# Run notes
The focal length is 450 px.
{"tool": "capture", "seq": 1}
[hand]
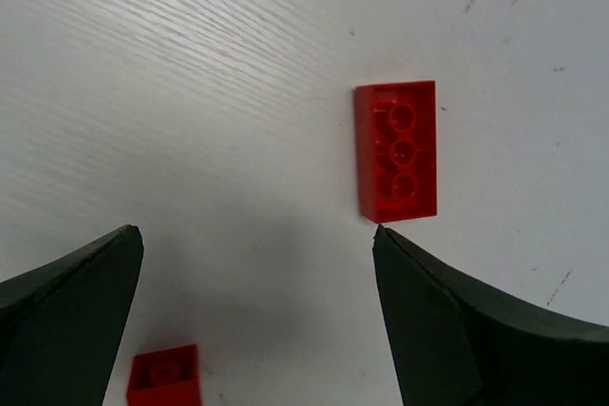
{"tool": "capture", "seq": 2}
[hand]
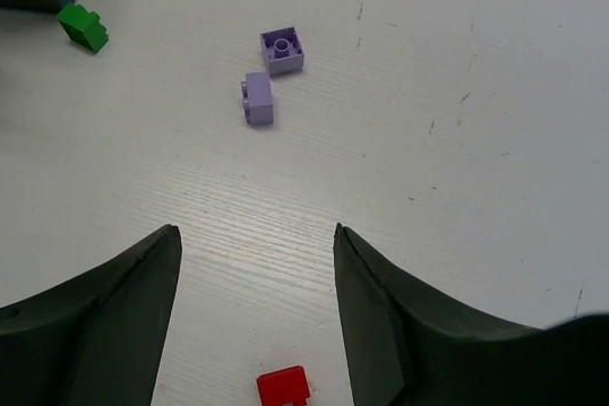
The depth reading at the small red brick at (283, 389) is 282 mm.
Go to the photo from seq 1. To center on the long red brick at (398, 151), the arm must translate right.
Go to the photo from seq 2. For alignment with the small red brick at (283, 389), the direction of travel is right.
